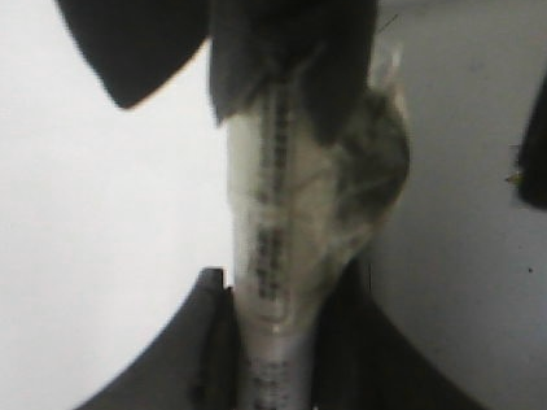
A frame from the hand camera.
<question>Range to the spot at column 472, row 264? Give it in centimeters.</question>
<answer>Its depth is about 98.1 cm.</answer>
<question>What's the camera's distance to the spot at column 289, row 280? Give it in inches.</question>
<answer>About 3.9 in from the camera.</answer>
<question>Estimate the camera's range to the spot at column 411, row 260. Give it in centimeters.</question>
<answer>Looks like 101.9 cm.</answer>
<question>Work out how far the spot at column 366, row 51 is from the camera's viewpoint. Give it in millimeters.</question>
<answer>Approximately 84 mm.</answer>
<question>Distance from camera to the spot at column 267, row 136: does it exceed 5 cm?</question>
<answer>yes</answer>
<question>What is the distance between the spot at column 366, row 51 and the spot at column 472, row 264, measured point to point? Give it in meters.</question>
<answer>Around 0.950 m, point to point.</answer>
